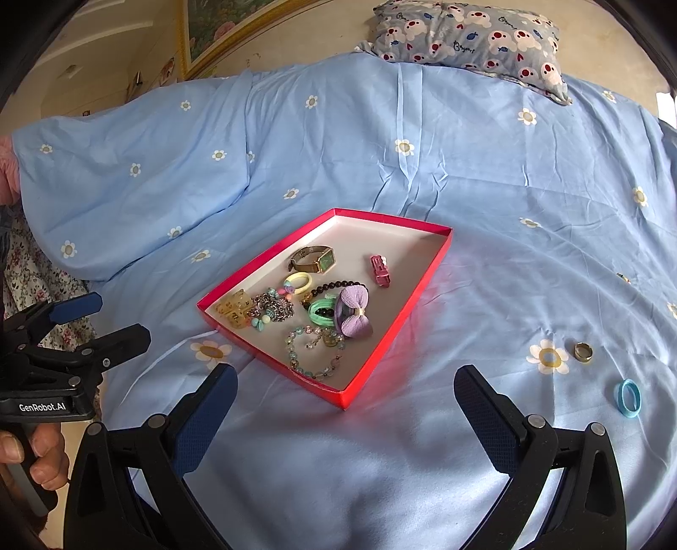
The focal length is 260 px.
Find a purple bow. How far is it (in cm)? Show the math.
Pixel: (353, 298)
Edge pixels: (349, 286), (355, 337)
Size in the image = sqrt((355 - 349)^2 + (337 - 286)^2) = 51 px
Real size ≈ 4.7 cm
Depth = focal length * real size / size in the image = 260 * 4.7 / 51 = 24.0 cm
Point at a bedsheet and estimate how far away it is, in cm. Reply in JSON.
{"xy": [151, 197], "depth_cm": 57.1}
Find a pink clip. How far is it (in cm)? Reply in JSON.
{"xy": [379, 264], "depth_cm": 32.2}
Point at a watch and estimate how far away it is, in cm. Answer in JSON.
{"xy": [325, 260], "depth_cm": 33.8}
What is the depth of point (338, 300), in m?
0.25
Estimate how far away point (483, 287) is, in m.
0.28
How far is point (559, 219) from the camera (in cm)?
35.5
